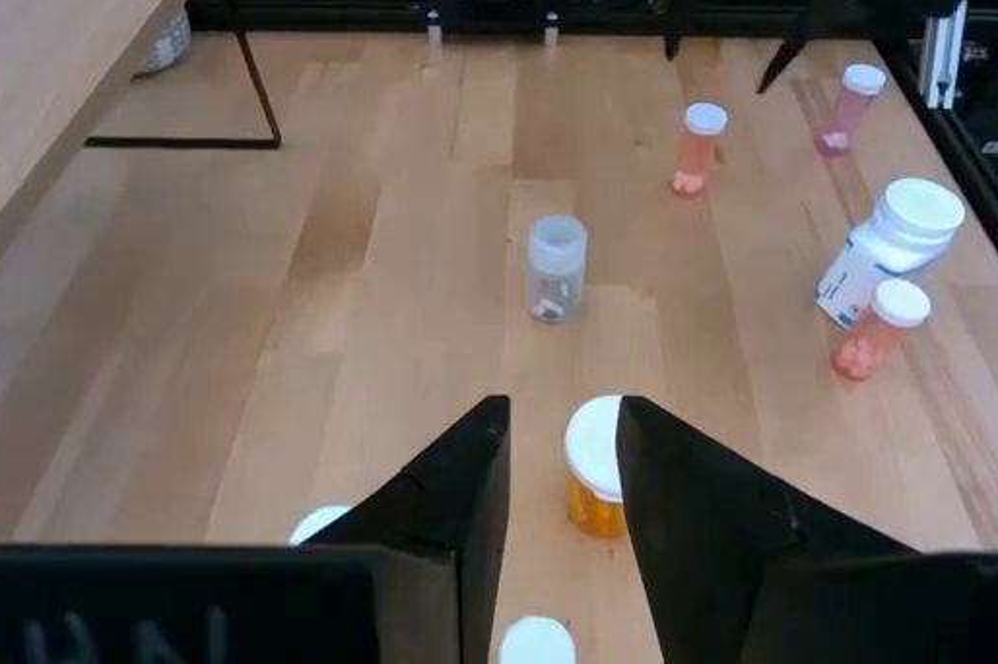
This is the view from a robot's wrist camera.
What's the larger white bottle located at (905,233)'s width? No need to be exact. Write numbers in words. -> Thirty-eight millimetres.
I'm wondering whether the small orange bottle located at (898,311) is less wide than 60 millimetres. Yes or no? -> Yes.
So which is larger, the small orange bottle located at (898,311) or else the larger white bottle located at (905,233)? -> The larger white bottle.
